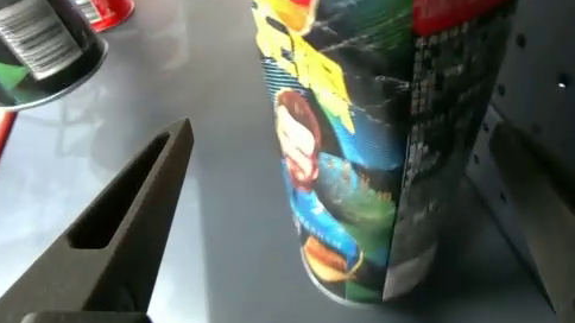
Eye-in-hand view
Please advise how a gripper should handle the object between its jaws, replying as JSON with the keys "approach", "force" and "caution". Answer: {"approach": "Close the jaws evenly on opposite sides of the body.", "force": "Use a gentle but firm grip.", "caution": "Avoid squeezing hard enough to dent the sides, and keep it upright while moving it."}
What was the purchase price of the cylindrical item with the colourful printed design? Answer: The photograph does not show what was paid for it, so its price cannot be determined.
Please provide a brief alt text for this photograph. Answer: A robotic gripper's dark jaws are positioned around an object on a grey surface.
Where along the depth axis is the standing can at (355, 109), counting from the camera, in inches? Tell me briefly. Answer: 3 inches, roughly.
Say the depth of the spot at pixel (352, 287). Report lengths in inches. Tell me briefly. Answer: 6 inches.
